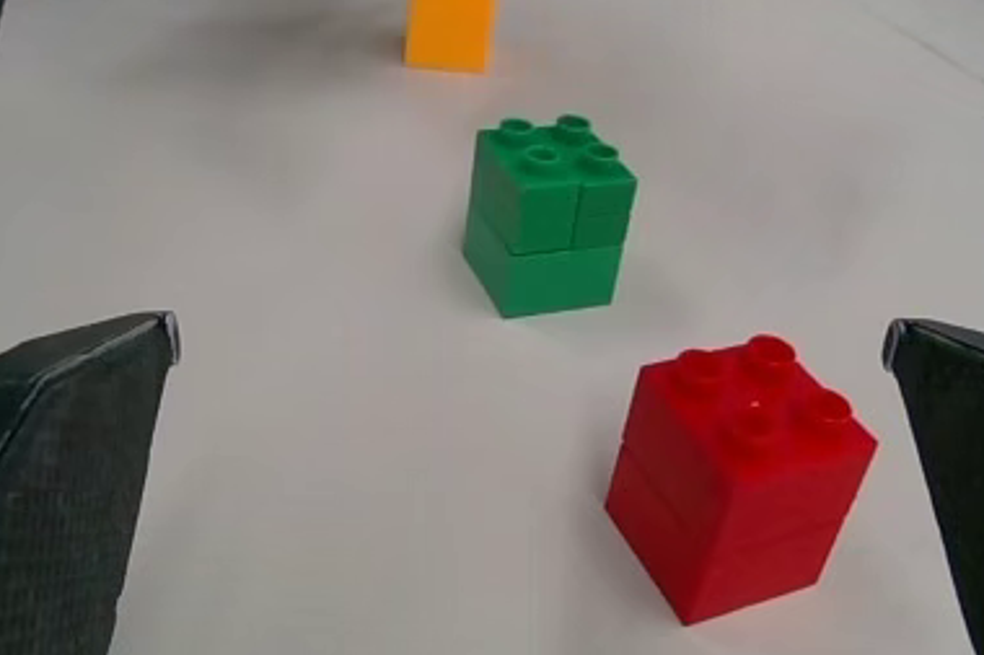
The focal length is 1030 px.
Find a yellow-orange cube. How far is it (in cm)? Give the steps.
Pixel: (451, 3)
Edges: (410, 0), (495, 7)
Apparent size = sqrt((495 - 410)^2 + (7 - 0)^2) = 85 px
Actual size ≈ 3.0 cm
Distance = focal length * actual size / apparent size = 1030 * 3.0 / 85 = 36.4 cm
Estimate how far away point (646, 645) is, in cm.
18.0
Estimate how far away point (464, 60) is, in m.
0.370
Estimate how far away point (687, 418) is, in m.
0.175
